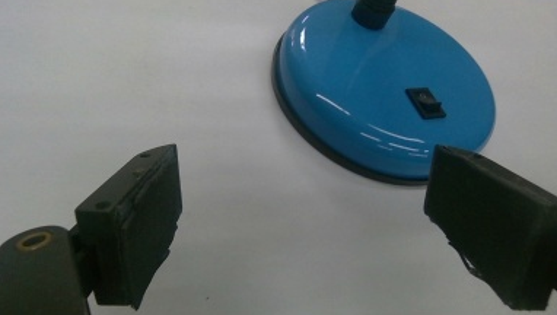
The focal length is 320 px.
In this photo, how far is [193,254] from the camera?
129mm

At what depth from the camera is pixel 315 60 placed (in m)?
0.176

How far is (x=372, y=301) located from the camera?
0.135 meters

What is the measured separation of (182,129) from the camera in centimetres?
16.2

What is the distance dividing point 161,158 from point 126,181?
1.4cm

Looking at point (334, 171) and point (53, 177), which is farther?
point (334, 171)

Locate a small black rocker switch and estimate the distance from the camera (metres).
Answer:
[427, 102], 0.173 metres

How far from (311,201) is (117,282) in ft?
0.337

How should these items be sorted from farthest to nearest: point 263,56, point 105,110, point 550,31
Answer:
point 550,31 > point 263,56 > point 105,110

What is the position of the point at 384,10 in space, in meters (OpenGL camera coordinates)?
(0.065, 0.090, -0.195)

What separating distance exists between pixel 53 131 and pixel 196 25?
0.365 ft

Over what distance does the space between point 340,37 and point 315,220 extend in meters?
0.113

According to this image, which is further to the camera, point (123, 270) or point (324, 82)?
point (324, 82)

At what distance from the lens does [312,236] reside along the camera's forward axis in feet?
0.476

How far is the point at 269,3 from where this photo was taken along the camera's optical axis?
0.241m

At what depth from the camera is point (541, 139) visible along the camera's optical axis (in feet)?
0.730

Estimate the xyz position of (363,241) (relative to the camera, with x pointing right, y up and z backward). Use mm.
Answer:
(40, -39, -150)

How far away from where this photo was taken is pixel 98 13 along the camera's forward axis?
0.640ft
